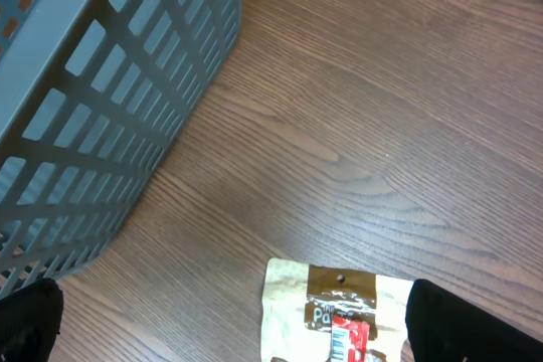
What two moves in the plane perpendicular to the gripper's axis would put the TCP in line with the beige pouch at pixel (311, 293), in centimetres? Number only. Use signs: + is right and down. [8.4, 18.2]
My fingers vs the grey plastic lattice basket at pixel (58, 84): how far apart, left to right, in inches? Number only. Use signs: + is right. -2.9
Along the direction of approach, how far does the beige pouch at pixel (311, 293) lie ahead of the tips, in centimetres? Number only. 18.4
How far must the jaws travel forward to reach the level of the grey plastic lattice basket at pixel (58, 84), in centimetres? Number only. 7.5
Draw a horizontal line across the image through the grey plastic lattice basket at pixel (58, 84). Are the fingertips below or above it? below
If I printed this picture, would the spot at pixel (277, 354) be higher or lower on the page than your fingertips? lower
